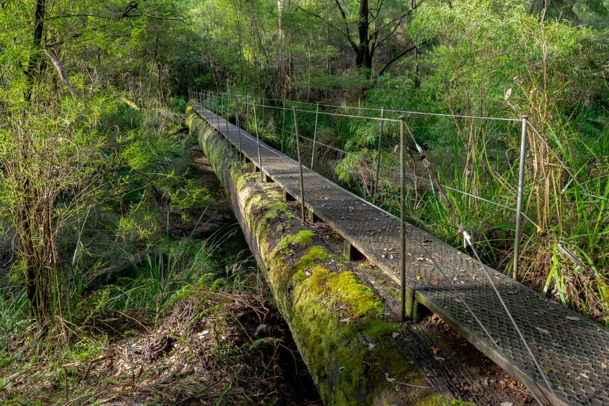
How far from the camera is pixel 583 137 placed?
3.77 meters

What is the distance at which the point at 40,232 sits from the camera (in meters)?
2.79

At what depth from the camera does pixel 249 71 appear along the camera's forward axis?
40.6 feet

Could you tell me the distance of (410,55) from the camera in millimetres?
13156

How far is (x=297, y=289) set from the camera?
228 centimetres

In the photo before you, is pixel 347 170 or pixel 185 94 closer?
pixel 347 170

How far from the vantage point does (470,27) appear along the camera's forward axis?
3.98 metres

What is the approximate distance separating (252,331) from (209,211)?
4.81 metres

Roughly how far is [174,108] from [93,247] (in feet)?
33.3

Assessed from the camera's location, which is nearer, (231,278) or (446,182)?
(446,182)

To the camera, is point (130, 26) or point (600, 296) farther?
point (130, 26)

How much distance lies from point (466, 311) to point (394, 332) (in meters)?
0.31

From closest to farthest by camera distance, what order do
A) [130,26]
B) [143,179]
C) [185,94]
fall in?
[130,26] → [143,179] → [185,94]

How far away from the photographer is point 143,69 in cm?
1295

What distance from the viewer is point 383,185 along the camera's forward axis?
548cm

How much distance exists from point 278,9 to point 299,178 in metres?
9.30

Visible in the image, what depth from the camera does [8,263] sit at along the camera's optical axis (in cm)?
493

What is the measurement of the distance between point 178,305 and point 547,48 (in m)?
3.15

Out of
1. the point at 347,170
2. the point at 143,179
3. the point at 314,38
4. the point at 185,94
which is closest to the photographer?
the point at 347,170

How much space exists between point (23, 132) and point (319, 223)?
84.9 inches

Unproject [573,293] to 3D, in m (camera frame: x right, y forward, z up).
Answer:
(1.31, 1.92, -0.44)

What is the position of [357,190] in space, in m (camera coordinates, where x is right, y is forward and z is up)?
(0.81, 5.99, 0.19)

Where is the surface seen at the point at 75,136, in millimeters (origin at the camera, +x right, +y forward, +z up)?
(-1667, 2875, 487)
